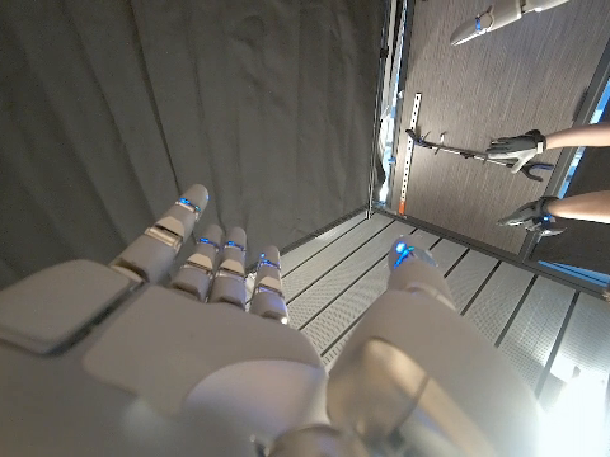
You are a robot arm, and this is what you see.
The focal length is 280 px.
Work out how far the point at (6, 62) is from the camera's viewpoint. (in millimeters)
409
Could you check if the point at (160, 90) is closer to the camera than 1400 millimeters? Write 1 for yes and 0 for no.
1
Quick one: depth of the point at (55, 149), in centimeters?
49.3
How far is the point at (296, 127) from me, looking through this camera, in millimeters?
863
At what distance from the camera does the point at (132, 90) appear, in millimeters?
543
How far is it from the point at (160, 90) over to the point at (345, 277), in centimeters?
157.1
